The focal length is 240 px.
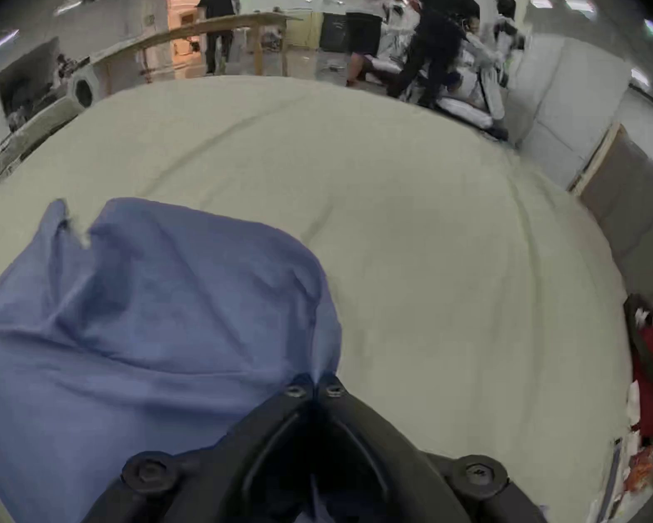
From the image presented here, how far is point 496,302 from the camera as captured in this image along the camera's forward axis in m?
0.181

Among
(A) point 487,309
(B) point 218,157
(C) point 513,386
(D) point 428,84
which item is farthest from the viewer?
(D) point 428,84

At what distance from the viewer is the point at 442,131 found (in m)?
0.447

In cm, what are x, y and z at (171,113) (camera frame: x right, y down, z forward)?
(-31.7, -31.4, 36.0)

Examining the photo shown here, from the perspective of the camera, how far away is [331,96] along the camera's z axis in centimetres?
47.3

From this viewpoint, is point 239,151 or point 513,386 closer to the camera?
point 513,386

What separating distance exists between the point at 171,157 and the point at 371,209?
258mm

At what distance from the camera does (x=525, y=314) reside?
0.586 ft

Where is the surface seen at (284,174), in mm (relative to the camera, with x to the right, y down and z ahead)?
(-44, -93, 240)

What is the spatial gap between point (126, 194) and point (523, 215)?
21.64 inches

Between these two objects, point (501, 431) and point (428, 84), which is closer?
point (501, 431)

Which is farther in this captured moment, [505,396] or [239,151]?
[239,151]

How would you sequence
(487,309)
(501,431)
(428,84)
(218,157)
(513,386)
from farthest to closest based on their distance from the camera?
1. (428,84)
2. (218,157)
3. (487,309)
4. (513,386)
5. (501,431)

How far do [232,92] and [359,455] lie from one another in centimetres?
65.4

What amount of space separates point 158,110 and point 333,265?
556 millimetres

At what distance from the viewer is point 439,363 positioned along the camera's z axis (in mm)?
144

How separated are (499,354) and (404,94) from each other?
7.670ft

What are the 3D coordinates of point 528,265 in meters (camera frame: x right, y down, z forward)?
(0.246, 0.001, 0.221)

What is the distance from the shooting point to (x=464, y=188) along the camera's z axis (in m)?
0.290

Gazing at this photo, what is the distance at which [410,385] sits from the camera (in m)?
0.134

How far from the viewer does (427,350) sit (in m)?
0.149

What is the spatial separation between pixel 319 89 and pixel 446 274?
0.563 metres

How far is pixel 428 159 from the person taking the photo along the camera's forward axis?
32.2 cm
